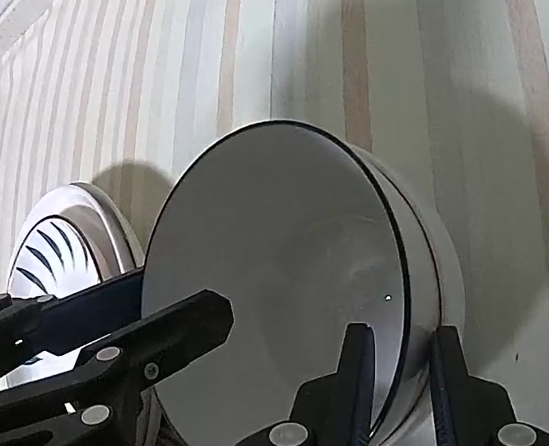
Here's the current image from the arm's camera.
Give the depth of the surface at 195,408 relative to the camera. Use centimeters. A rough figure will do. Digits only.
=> 17
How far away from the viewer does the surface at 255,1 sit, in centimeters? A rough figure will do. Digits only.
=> 28
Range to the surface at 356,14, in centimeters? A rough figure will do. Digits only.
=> 23
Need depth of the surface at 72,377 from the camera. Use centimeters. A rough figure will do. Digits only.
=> 11
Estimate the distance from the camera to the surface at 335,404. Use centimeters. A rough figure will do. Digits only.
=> 9
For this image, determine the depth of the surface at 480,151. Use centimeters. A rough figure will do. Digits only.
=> 18
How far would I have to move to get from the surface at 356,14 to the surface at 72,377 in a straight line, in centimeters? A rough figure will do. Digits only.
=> 20
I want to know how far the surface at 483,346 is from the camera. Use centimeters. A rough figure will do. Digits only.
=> 17
